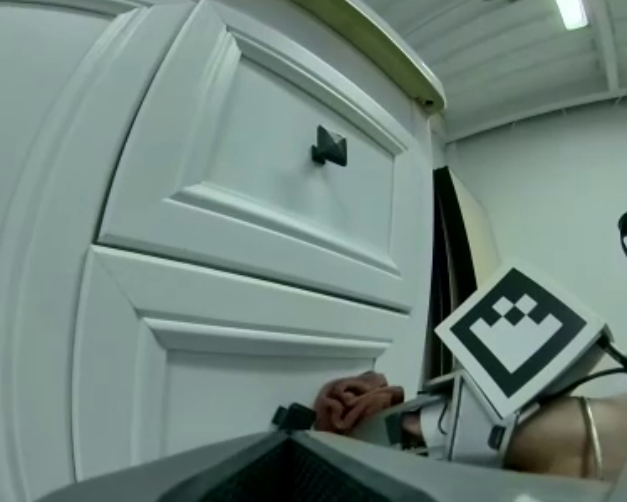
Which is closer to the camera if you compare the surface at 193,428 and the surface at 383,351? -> The surface at 193,428
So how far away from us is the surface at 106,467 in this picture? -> 79 mm
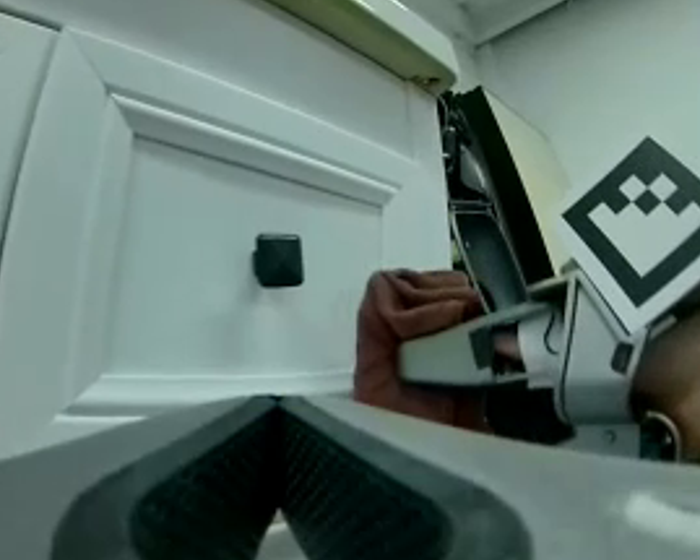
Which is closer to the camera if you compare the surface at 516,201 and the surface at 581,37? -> The surface at 516,201
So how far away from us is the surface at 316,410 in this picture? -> 106 mm
